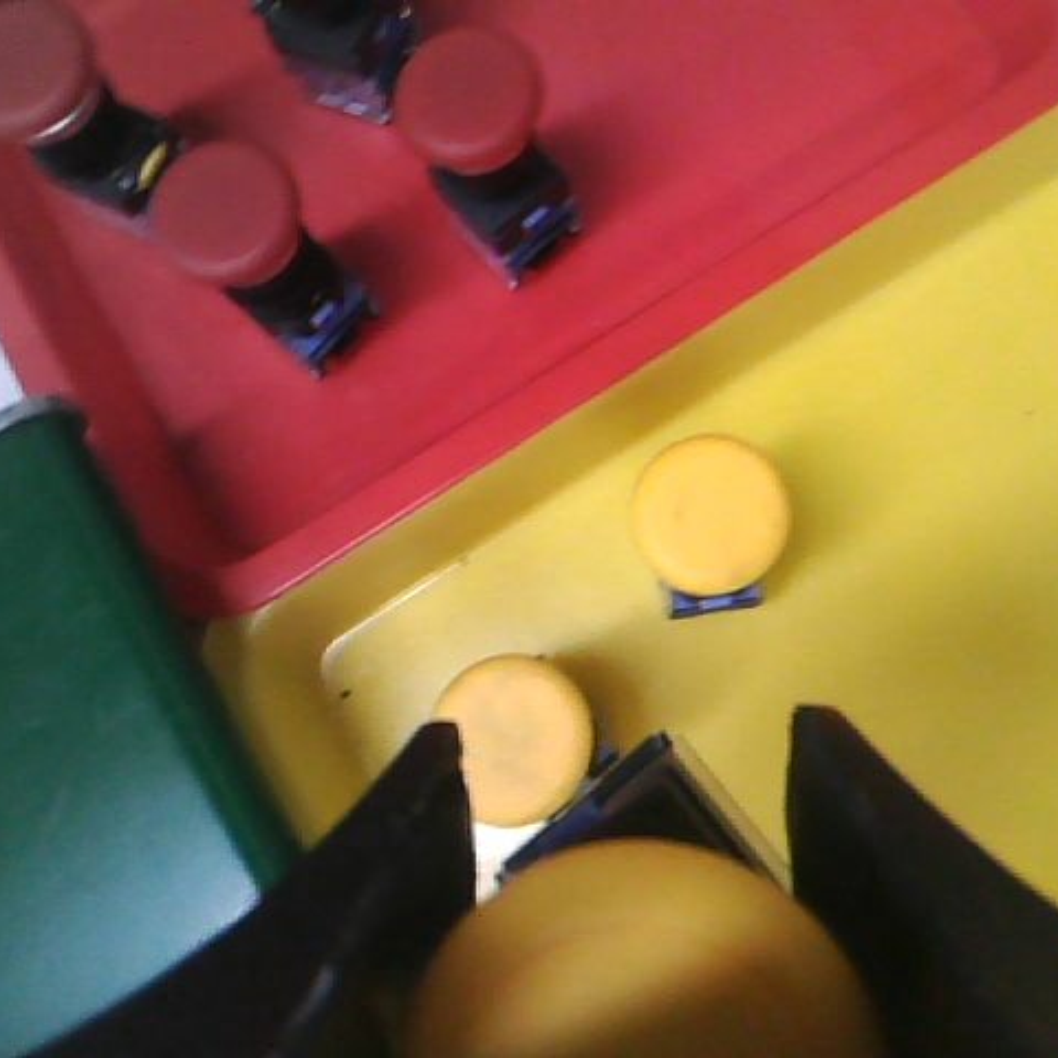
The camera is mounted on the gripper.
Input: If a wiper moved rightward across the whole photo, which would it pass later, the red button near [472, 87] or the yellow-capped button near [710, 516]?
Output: the yellow-capped button
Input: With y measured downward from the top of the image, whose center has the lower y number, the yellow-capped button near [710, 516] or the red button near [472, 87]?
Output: the red button
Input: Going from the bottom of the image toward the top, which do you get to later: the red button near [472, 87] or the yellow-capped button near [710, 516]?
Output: the red button
